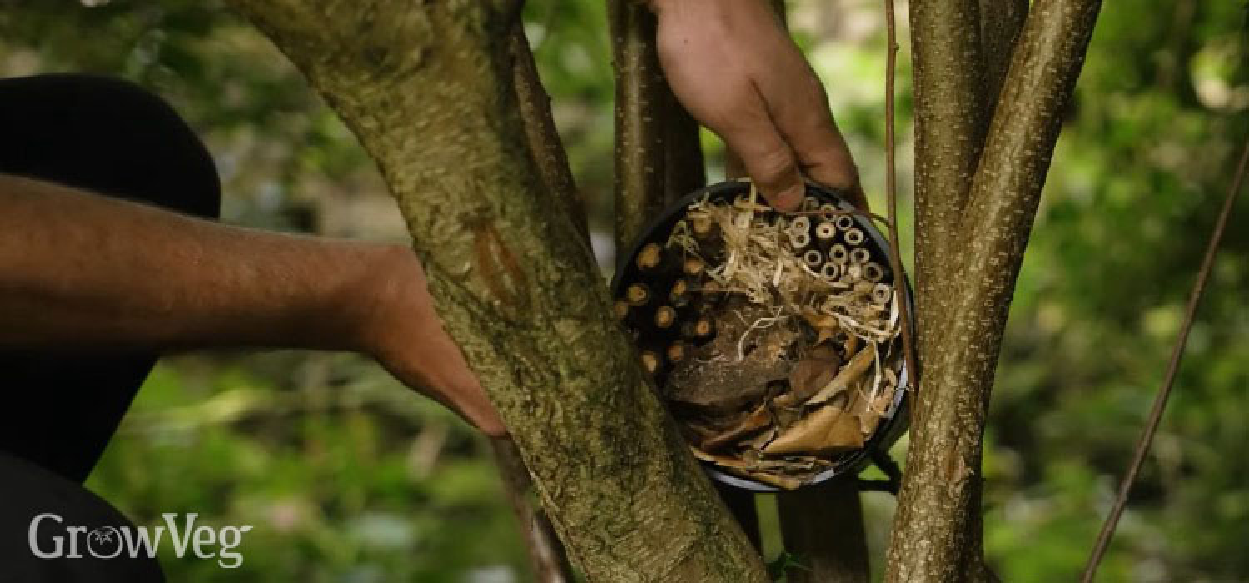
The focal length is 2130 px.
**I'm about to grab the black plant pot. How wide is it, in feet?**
0.6 ft

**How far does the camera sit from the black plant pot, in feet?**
4.0 ft

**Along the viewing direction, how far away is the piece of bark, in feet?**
4.0 ft

